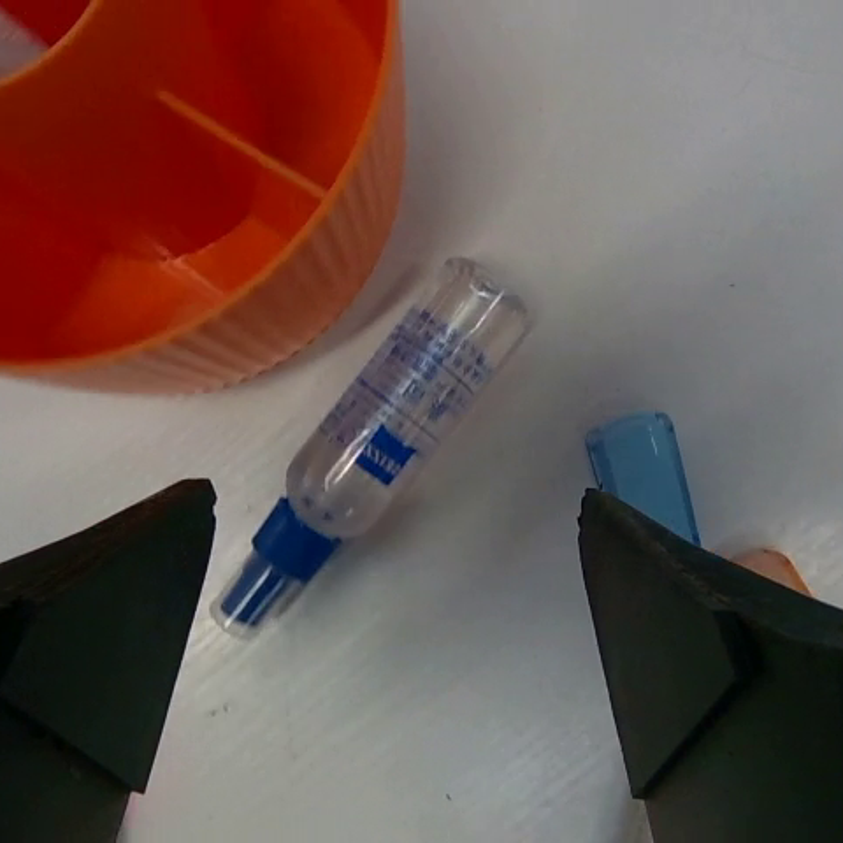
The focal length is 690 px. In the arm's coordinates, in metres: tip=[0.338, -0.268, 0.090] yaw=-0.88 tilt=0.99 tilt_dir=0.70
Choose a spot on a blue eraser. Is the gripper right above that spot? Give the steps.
Blue eraser: at (636, 455)
Spot straight below the gripper: (406, 504)
Error right in the picture: about 0.070 m
Error up in the picture: about 0.014 m
Picture right, in the arm's axes = (cos(yaw), sin(yaw)) = (cos(-0.88), sin(-0.88)) = (0.637, -0.771)
Picture up, in the arm's axes = (-sin(yaw), cos(yaw)) = (0.771, 0.637)
Move = error right * picture right + error up * picture up = 0.070 * (0.637, -0.771) + 0.014 * (0.771, 0.637) = (0.055, -0.045) m
Target = tip + move = (0.338, -0.268) + (0.055, -0.045) = (0.393, -0.313) m
Distance to move = sqrt(0.055^2 + (-0.045)^2) = 0.071 m
Lined up (within 0.02 m)? 0.071 >= 0.02, so no
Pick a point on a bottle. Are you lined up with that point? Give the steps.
Bottle: at (452, 341)
Spot straight below the gripper: (406, 504)
Error right in the picture: about 0.014 m
Error up in the picture: about 0.047 m
Picture right, in the arm's axes = (cos(yaw), sin(yaw)) = (cos(-0.88), sin(-0.88)) = (0.637, -0.771)
Picture up, in the arm's axes = (-sin(yaw), cos(yaw)) = (0.771, 0.637)
Move = error right * picture right + error up * picture up = 0.014 * (0.637, -0.771) + 0.047 * (0.771, 0.637) = (0.045, 0.019) m
Target = tip + move = (0.338, -0.268) + (0.045, 0.019) = (0.383, -0.249) m
Distance to move = sqrt(0.045^2 + 0.019^2) = 0.049 m
Lined up (within 0.02 m)? 0.049 >= 0.02, so no
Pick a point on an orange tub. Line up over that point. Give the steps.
Orange tub: at (148, 211)
Spot straight below the gripper: (406, 504)
Error right in the picture: about -0.063 m
Error up in the picture: about 0.073 m
Picture right, in the arm's axes = (cos(yaw), sin(yaw)) = (cos(-0.88), sin(-0.88)) = (0.637, -0.771)
Picture up, in the arm's axes = (-sin(yaw), cos(yaw)) = (0.771, 0.637)
Move = error right * picture right + error up * picture up = -0.063 * (0.637, -0.771) + 0.073 * (0.771, 0.637) = (0.016, 0.095) m
Target = tip + move = (0.338, -0.268) + (0.016, 0.095) = (0.354, -0.173) m
Distance to move = sqrt(0.016^2 + 0.095^2) = 0.096 m
Lined up before moving (within 0.02 m)? 0.096 >= 0.02, so no
